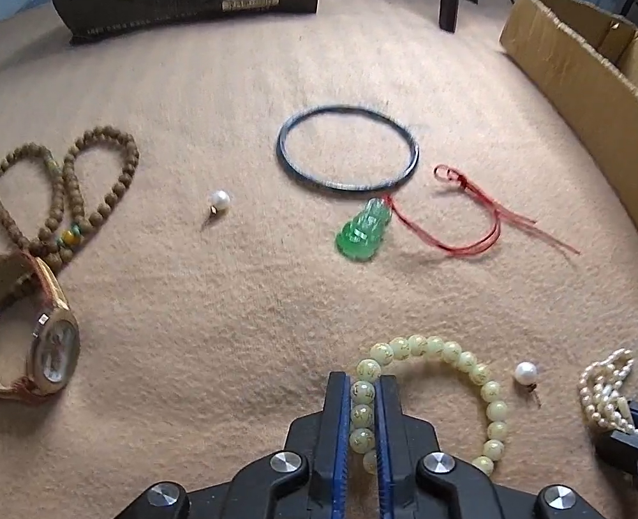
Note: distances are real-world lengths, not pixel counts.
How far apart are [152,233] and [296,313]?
7.4 centimetres

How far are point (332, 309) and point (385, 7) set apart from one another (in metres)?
0.302

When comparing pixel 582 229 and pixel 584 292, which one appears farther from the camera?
pixel 582 229

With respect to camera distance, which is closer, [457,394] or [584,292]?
[457,394]

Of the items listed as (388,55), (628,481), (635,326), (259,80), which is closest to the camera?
(628,481)

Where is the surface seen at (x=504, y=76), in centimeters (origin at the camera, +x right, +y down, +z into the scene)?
(13.5, -14.1, 24.9)

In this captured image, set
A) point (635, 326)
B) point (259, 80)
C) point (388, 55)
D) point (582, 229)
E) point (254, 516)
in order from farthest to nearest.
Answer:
point (388, 55), point (259, 80), point (582, 229), point (635, 326), point (254, 516)

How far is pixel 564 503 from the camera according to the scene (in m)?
0.055

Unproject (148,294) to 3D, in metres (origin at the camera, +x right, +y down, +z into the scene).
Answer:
(-0.068, 0.013, 0.146)

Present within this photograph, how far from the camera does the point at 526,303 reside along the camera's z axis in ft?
0.490

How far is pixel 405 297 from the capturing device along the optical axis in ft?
0.489

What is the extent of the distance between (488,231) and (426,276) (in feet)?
0.136

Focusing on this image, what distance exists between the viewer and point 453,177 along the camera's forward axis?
0.598 ft

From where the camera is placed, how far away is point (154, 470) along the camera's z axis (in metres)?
0.112

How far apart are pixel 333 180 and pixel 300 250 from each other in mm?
41

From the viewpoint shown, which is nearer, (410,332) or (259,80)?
(410,332)

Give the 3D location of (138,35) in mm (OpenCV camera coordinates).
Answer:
(-155, -188, 266)

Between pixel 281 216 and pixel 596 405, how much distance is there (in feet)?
0.515

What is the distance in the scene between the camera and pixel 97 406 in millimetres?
123

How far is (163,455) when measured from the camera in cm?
11.5

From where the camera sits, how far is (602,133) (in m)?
0.187

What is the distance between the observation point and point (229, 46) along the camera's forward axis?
24.9cm

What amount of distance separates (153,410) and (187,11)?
0.986 feet
